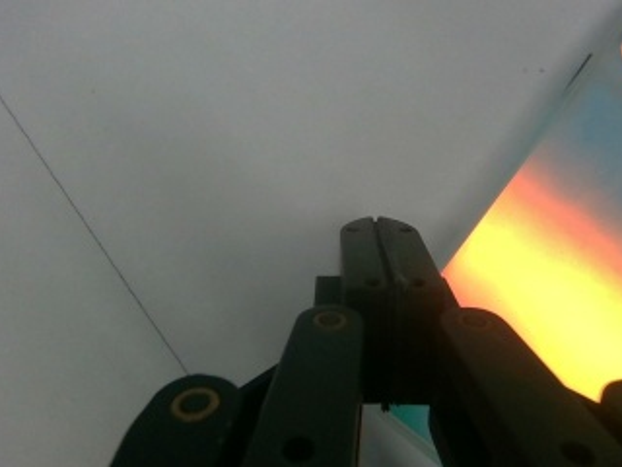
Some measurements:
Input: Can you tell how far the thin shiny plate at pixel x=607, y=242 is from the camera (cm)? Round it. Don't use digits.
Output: Eleven centimetres
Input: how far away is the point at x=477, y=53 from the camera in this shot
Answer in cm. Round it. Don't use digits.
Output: Twelve centimetres
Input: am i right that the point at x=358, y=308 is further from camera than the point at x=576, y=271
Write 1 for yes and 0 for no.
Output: 0
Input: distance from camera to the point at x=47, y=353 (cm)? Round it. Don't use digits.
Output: Twelve centimetres
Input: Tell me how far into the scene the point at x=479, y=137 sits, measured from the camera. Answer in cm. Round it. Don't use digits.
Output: Eleven centimetres
